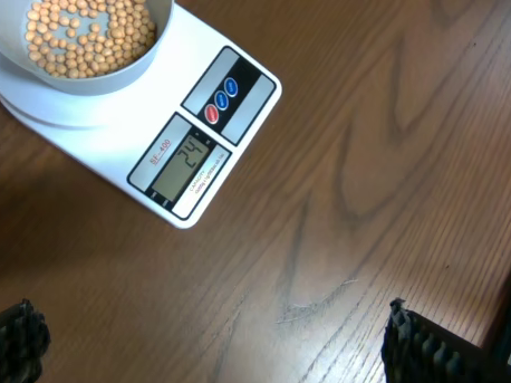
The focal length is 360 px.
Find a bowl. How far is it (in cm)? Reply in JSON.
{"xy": [6, 26], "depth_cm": 23.3}
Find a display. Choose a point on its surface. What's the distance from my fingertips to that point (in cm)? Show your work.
Where the fingertips would meet: pixel (214, 330), depth ≈ 9.5 cm
Display: pixel (176, 173), depth ≈ 27.8 cm
Forward = object depth − fingertip depth = 27.8 − 9.5 = 18.3 cm
Right of the fingertips ≈ -3.1 cm
Down from the fingertips ≈ -5.5 cm
Total distance = √(forward² + right² + down²) = √(18.3² + (-3.1)² + (-5.5)²) = 19.4 cm
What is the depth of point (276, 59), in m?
0.328
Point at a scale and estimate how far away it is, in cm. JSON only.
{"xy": [160, 134], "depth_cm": 27.7}
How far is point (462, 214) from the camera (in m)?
0.328
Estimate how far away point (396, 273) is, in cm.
30.9
